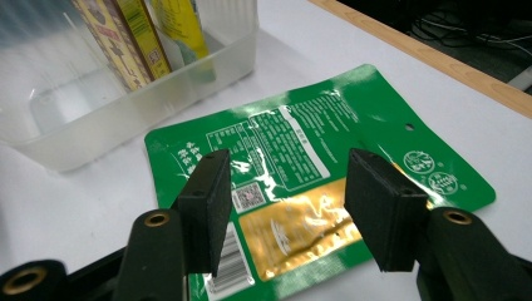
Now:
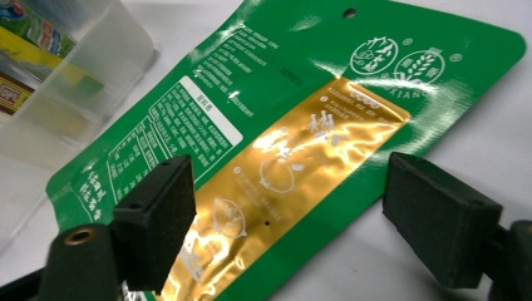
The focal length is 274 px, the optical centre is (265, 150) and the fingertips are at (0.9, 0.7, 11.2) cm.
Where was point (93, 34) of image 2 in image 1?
[236, 45]
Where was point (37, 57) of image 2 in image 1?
[194, 44]
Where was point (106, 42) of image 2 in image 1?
[238, 53]
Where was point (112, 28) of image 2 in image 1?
[245, 45]
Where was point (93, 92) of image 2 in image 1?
[207, 81]
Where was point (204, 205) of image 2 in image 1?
[297, 208]
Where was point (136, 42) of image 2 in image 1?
[249, 59]
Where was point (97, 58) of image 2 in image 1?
[225, 61]
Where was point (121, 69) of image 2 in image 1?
[230, 73]
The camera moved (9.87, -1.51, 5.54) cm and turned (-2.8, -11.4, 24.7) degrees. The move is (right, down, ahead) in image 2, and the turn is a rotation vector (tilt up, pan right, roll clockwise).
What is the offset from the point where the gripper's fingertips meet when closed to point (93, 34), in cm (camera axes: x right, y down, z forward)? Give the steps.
Same point in image 1: (236, 45)
Lens distortion: small
With the camera's turn undone = (236, 45) rotated by (2.8, 11.4, -24.7) degrees = (245, 42)
Disparity in x = 245 − 93 = 152 px
Pixels from centre = 245 − 265 = -20 px
Depth = (focal length × move right − pixels from centre × move ahead) / disparity = (274 × 9.87 − (-20) × 5.54) / 152 = (2704.38 − (-110.8)) / 152 = 2815.18 / 152 = 18.5 cm
Right of the camera ≈ -11.8 cm
Down from the camera ≈ -7.9 cm
Offset = (right, down, depth) − fingertips = (-11.8, -7.9, 18.5) − (0.9, 0.7, 11.2) = (-12.7, -8.6, 7.3) cm
If I closed now, would that point be between the fingertips? no
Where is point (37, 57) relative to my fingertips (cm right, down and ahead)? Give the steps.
Same point in image 1: (194, 44)
Lens distortion: small
With the camera's turn undone = (194, 44) rotated by (2.8, 11.4, -24.7) degrees = (209, 61)
Disparity in x = 209 − 37 = 172 px
Pixels from centre = 209 − 265 = -56 px
Depth = (focal length × move right − pixels from centre × move ahead) / disparity = (274 × 9.87 − (-56) × 5.54) / 172 = (2704.38 − (-310.24)) / 172 = 3014.62 / 172 = 17.5 cm
Right of the camera ≈ -14.8 cm
Down from the camera ≈ -6.0 cm
Offset = (right, down, depth) − fingertips = (-14.8, -6.0, 17.5) − (0.9, 0.7, 11.2) = (-15.7, -6.7, 6.3) cm
If I closed now, would that point be between the fingertips? no
